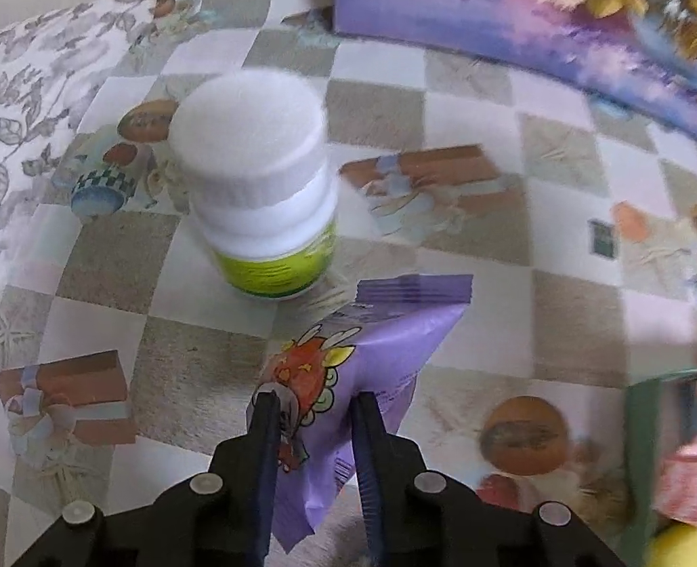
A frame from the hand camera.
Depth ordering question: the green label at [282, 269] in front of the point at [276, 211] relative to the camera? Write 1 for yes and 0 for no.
0
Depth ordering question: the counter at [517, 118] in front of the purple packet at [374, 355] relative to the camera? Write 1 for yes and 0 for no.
0
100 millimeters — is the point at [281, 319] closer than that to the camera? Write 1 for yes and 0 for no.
0
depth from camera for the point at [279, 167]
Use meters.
0.114 meters
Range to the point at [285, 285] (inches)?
7.1 inches
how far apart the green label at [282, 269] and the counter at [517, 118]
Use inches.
8.1 inches
